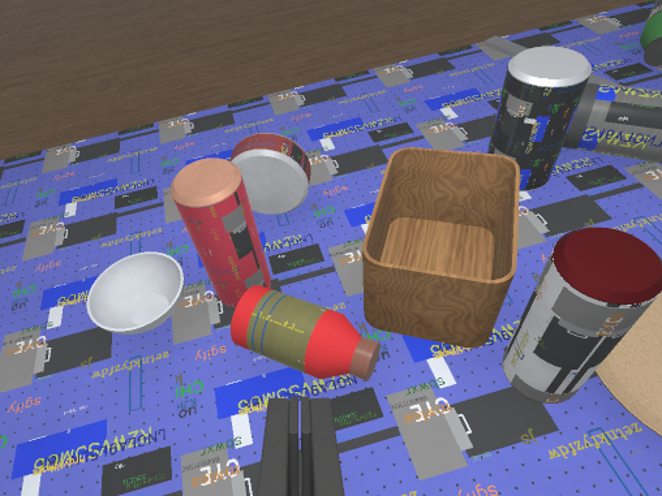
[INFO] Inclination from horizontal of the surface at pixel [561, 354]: 90 degrees
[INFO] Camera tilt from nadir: 42 degrees
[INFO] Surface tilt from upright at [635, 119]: 39 degrees
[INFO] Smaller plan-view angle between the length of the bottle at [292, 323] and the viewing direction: 61 degrees
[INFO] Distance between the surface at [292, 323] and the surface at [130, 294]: 183mm
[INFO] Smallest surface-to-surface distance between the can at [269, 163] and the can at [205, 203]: 68mm
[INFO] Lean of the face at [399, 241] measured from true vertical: 90 degrees
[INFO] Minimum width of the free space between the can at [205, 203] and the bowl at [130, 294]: 21mm
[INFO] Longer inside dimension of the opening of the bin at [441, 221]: 132mm
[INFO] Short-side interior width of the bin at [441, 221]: 98mm
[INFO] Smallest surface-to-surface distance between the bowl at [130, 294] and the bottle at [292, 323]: 62mm
